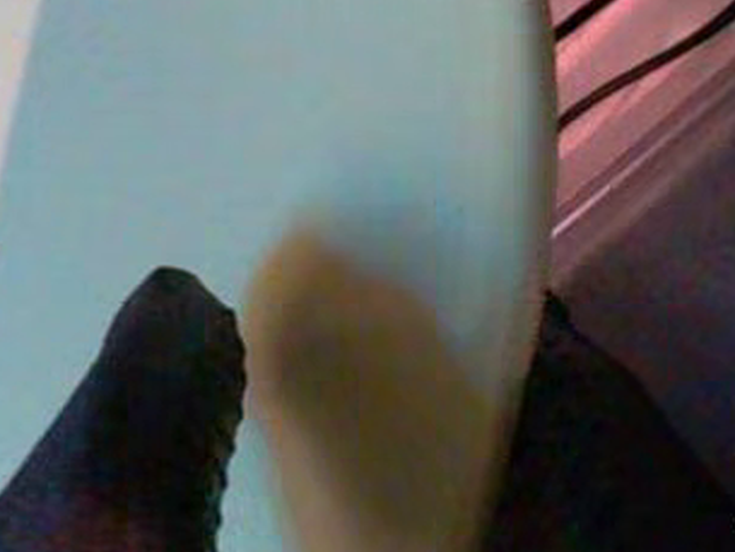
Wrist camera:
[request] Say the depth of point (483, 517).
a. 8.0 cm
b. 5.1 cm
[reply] a
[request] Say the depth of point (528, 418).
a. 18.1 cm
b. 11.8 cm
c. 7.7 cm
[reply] c
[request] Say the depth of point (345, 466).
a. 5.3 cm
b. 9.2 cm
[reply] b
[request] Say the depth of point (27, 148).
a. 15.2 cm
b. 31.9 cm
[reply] a
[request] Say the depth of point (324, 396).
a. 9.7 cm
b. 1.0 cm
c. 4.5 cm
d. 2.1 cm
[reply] a
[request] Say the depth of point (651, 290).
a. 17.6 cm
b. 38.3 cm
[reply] b
